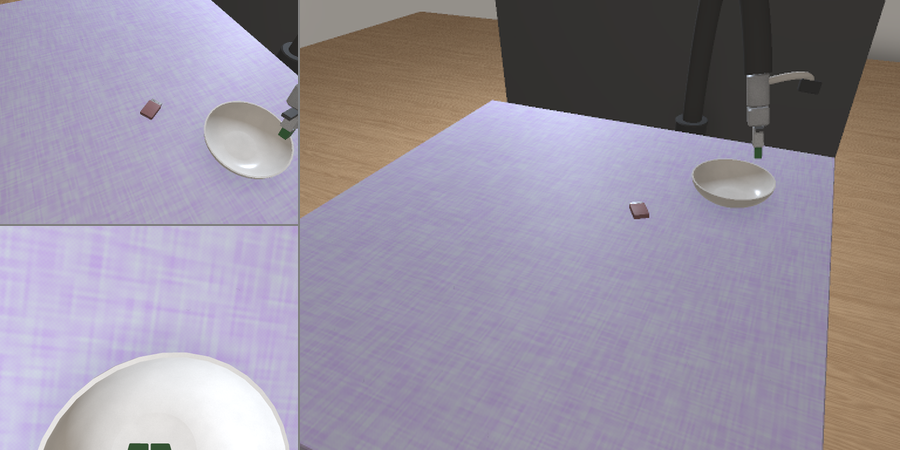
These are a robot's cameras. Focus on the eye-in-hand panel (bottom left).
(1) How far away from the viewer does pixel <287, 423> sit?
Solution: About 10.3 in.
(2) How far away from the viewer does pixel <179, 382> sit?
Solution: About 8.7 in.
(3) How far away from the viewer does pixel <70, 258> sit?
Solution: About 8.2 in.
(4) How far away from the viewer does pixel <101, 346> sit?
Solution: About 8.6 in.
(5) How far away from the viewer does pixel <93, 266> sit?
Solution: About 8.4 in.
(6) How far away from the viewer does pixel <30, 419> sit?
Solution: About 8.3 in.
